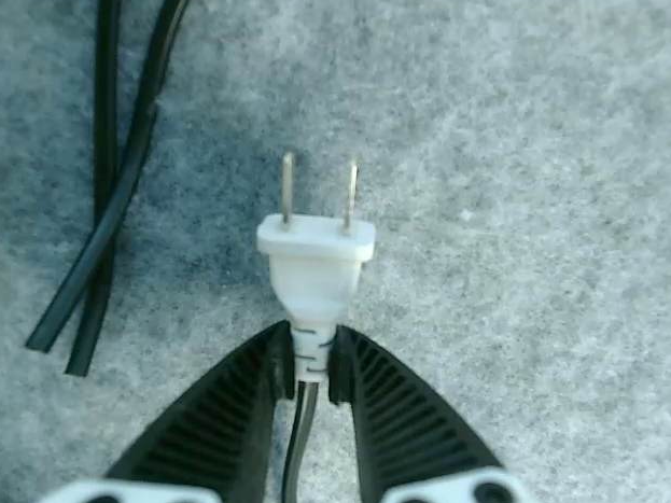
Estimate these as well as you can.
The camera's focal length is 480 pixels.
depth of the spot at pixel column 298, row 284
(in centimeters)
11.5 cm
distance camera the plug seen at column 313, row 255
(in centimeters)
11.1 cm
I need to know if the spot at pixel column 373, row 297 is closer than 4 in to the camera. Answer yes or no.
No
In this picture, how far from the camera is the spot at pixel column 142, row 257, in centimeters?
14.3 cm
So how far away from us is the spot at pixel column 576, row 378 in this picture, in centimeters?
15.3 cm
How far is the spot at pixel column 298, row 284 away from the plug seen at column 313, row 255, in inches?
0.3 in
